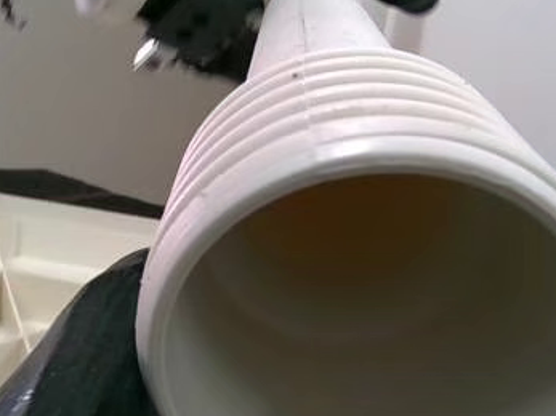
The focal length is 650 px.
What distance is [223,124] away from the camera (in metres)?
0.073

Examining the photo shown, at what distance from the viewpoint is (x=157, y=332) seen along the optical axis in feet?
0.206

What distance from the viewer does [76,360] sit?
6.4 centimetres

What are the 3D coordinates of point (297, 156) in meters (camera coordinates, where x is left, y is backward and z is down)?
(-0.002, -0.058, -0.005)

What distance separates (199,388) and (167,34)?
15.7cm

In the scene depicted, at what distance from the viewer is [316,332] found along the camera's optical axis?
0.094 m

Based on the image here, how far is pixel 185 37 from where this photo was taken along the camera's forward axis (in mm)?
212

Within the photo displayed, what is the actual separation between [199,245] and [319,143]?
0.047 ft

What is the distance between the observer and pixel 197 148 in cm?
7.4

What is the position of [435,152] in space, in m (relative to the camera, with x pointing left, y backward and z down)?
(-0.014, -0.056, -0.005)

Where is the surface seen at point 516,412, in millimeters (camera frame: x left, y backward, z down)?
(-26, -71, 22)

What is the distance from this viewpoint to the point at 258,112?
6.9 cm

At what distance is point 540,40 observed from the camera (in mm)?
581

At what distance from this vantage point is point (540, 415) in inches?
2.67
